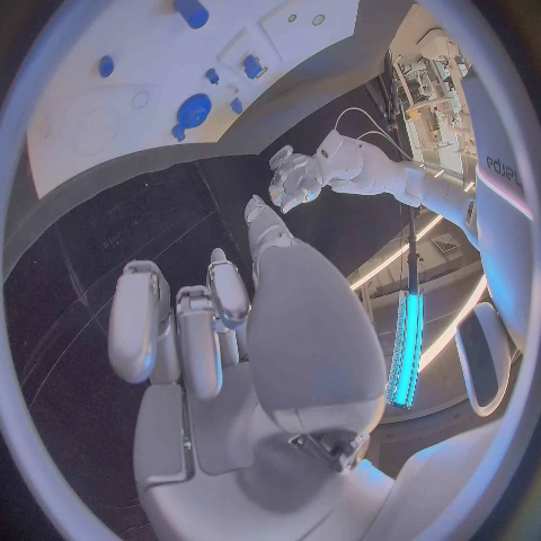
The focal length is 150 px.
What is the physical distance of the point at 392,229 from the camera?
1.102 metres

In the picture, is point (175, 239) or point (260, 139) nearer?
point (260, 139)

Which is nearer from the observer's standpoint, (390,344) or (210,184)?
(210,184)

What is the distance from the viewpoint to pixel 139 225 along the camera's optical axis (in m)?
0.592

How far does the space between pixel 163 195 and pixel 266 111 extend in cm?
67.1

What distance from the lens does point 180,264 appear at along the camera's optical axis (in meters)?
0.747

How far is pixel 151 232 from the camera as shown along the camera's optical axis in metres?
0.643

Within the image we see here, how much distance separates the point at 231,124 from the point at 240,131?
0.075m

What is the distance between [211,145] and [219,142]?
2.8cm

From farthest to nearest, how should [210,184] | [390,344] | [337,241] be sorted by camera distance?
[390,344] → [337,241] → [210,184]

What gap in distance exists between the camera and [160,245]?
0.677 m

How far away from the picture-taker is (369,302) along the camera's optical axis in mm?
2312

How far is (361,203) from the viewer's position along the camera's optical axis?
100.9cm

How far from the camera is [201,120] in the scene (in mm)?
203

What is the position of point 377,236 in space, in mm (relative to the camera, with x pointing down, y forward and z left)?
(-245, 1129, -983)

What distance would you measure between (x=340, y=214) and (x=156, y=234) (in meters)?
1.210

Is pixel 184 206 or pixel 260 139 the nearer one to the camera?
pixel 260 139

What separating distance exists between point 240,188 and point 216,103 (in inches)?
29.26

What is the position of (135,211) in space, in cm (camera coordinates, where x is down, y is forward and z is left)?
(-23.7, 57.7, 64.5)

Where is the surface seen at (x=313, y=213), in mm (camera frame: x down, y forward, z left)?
(-330, 1043, -347)

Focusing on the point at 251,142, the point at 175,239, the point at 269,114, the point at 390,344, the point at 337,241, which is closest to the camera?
the point at 269,114

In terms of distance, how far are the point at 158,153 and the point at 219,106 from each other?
142 mm

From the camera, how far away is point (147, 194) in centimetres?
62.5
